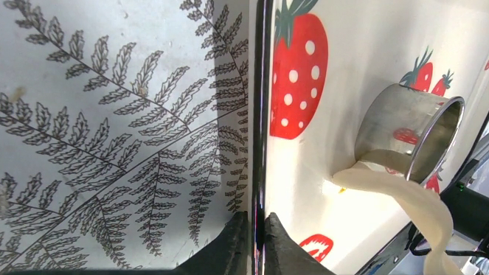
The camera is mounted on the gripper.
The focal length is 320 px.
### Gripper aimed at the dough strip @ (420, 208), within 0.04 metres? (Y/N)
N

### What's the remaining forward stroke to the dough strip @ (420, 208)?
Ignoring sideways offset, the dough strip @ (420, 208) is ahead of the fingertips along the tool axis by 0.6 centimetres.

